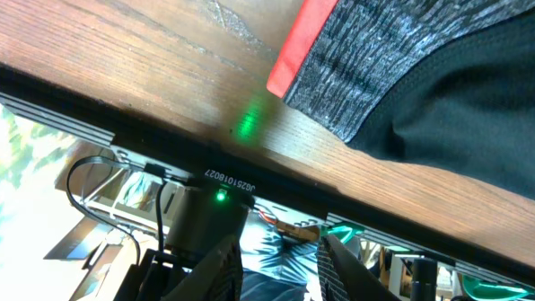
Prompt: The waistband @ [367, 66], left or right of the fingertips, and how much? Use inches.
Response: Right: 1.4 inches

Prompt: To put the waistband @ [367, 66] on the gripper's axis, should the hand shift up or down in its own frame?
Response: Up

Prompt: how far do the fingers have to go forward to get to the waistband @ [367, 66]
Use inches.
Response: About 1.7 inches

